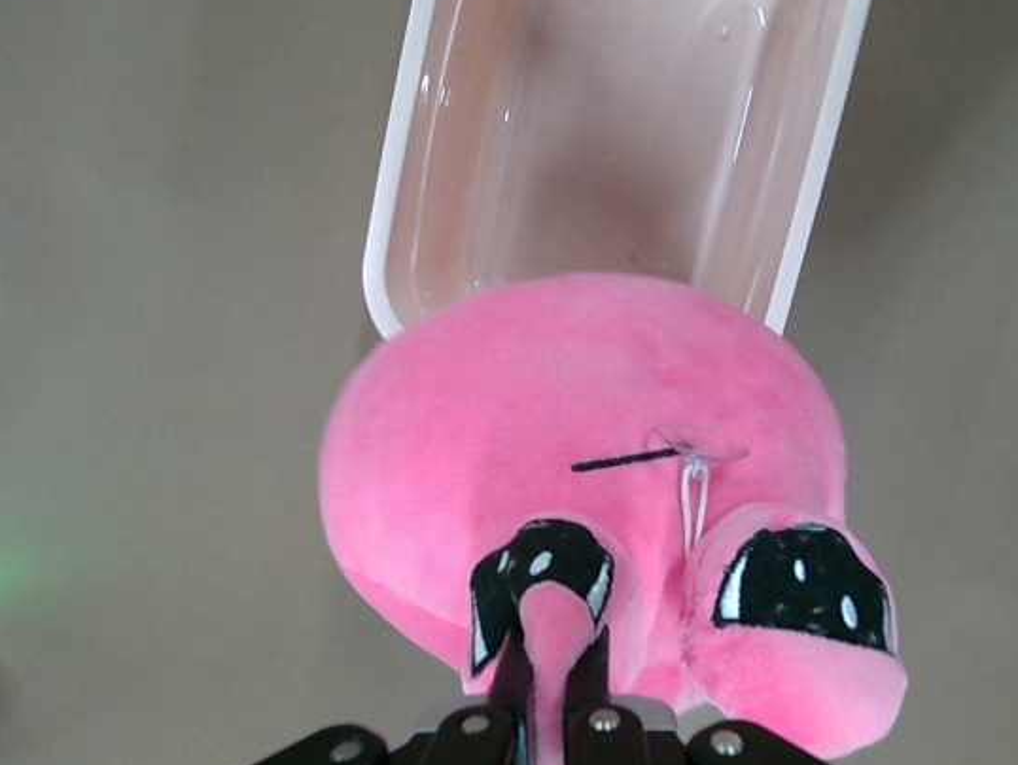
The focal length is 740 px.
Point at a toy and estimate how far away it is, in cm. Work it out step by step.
Location: (578, 455)
Edge pixels: (351, 580), (842, 489)
Apparent size = sqrt((842 - 351)^2 + (580 - 489)^2) = 499 px
True size ≈ 14.1 cm
Distance = focal length * true size / apparent size = 740 * 14.1 / 499 = 20.9 cm
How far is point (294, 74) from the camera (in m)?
0.500
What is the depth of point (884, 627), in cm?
17.2
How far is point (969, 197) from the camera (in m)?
0.529
